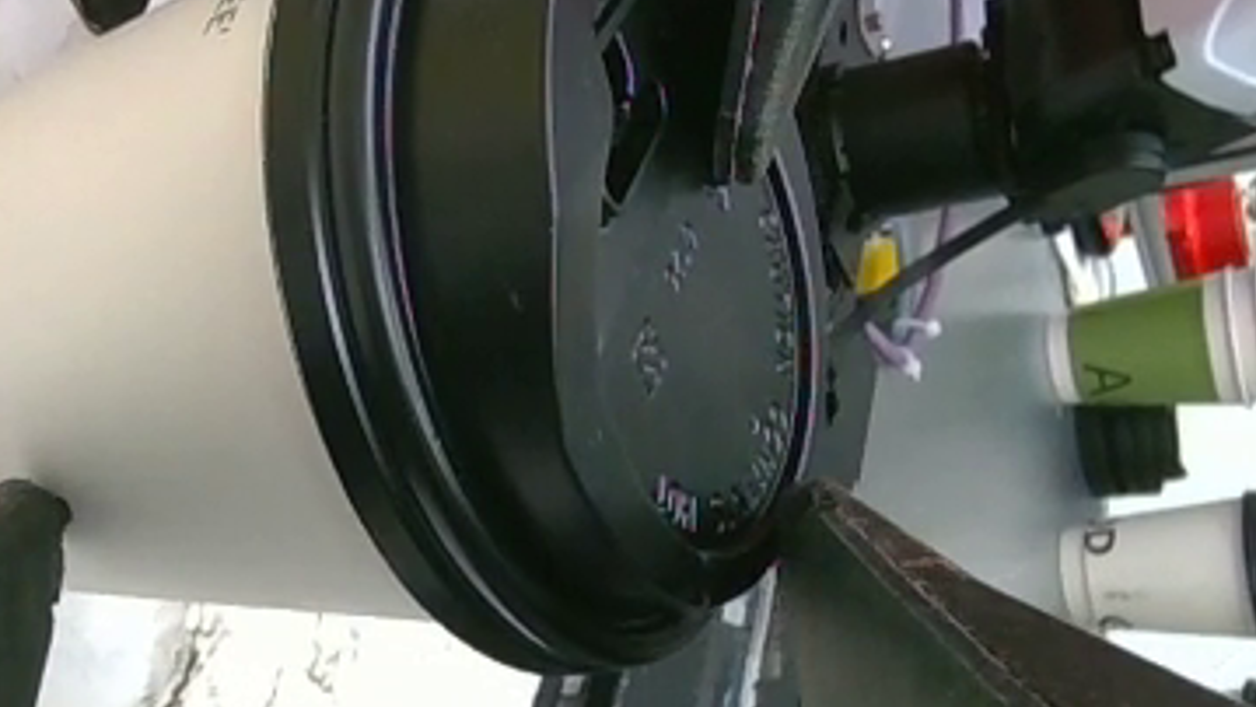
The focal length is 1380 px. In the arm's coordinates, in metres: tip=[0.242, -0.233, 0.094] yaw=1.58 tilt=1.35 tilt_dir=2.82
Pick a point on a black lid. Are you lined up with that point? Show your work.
Black lid: pixel (554, 337)
Going straight down, the gripper lands at: (409, 518)
Gap right in the image ≈ -0.028 m, after correcting for the viewing angle (in raw pixels, the point is right of the landing spot)
Gap up in the image ≈ 0.006 m
Image right, in the arm's axes = (cos(yaw), sin(yaw)) = (cos(1.58), sin(1.58)) = (-0.009, 1.000)
Image up, in the arm's axes = (-sin(yaw), cos(yaw)) = (-1.000, -0.009)
Move = gap right · image right + gap up · image up = -0.028 · (-0.009, 1.000) + 0.006 · (-1.000, -0.009) = (-0.006, -0.028) m
Target = tip + move = (0.242, -0.233) + (-0.006, -0.028) = (0.236, -0.261) m
Length of the move = √((-0.006)² + (-0.028)²) = 0.029 m
Lined up (within 0.02 m)? 0.029 ≥ 0.02, so no
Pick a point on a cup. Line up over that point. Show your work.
Cup: pixel (355, 278)
Going straight down, the gripper lands at: (409, 518)
Gap right in the image ≈ -0.037 m
Gap up in the image ≈ 0.011 m
Image right, in the arm's axes = (cos(yaw), sin(yaw)) = (cos(1.58), sin(1.58)) = (-0.009, 1.000)
Image up, in the arm's axes = (-sin(yaw), cos(yaw)) = (-1.000, -0.009)
Move = gap right · image right + gap up · image up = -0.037 · (-0.009, 1.000) + 0.011 · (-1.000, -0.009) = (-0.011, -0.037) m
Target = tip + move = (0.242, -0.233) + (-0.011, -0.037) = (0.231, -0.270) m
Length of the move = √((-0.011)² + (-0.037)²) = 0.039 m
Lined up before moving (within 0.02 m)? 0.039 ≥ 0.02, so no
